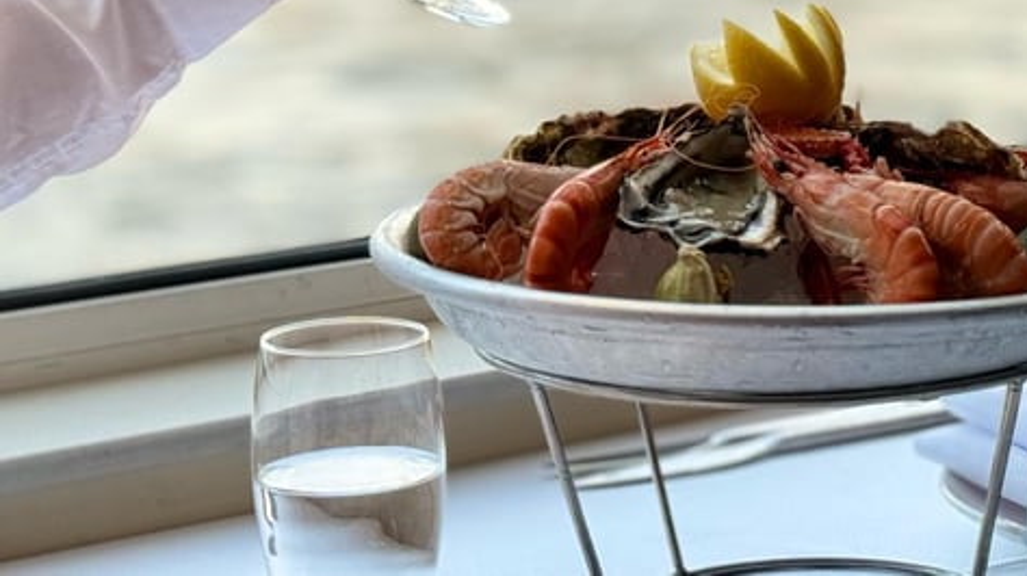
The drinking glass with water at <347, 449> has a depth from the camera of 1.21 meters.
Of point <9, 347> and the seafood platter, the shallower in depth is the seafood platter.
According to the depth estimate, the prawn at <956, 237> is 1.17 meters from the camera.
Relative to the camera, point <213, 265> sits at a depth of 1.76 meters.
